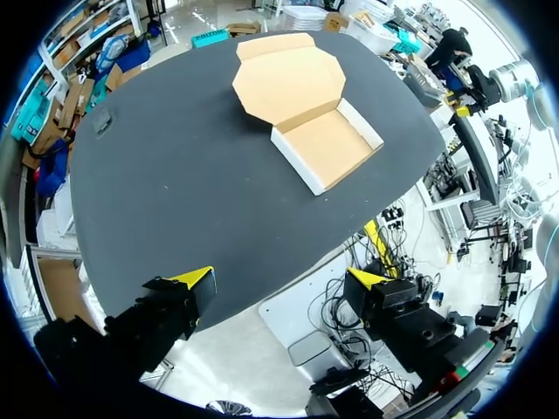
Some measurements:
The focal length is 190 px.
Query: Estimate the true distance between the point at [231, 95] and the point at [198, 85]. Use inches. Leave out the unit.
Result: 3.9
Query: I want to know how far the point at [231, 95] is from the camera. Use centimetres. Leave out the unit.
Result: 34.9
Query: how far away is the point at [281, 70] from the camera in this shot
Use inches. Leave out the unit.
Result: 10.9
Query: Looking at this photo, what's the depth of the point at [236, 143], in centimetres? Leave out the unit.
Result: 32.6
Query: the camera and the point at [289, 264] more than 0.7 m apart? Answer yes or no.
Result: no
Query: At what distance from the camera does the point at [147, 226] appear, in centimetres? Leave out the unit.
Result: 26.6
